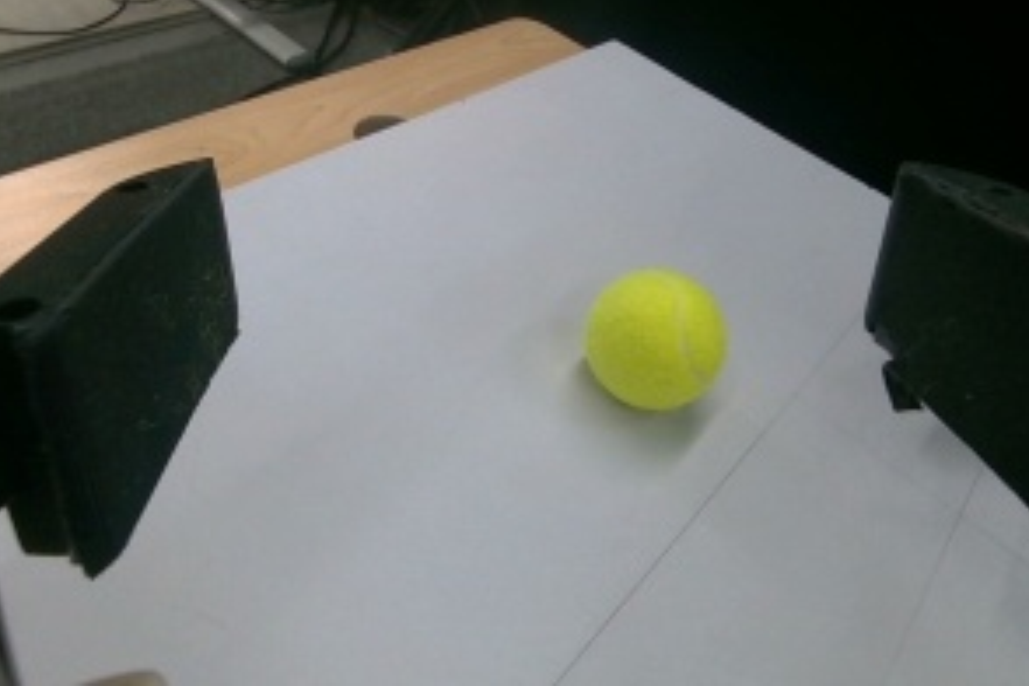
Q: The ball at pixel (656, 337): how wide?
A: 63 millimeters
